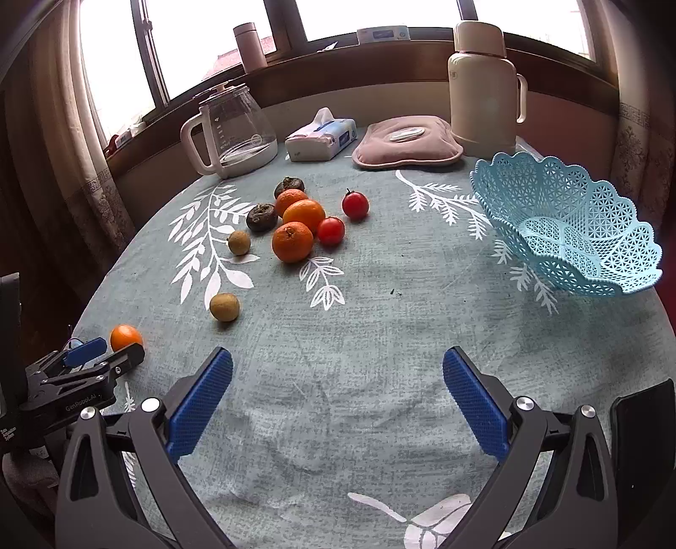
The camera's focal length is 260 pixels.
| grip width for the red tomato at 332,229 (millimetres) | 26 |
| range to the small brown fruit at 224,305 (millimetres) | 202 |
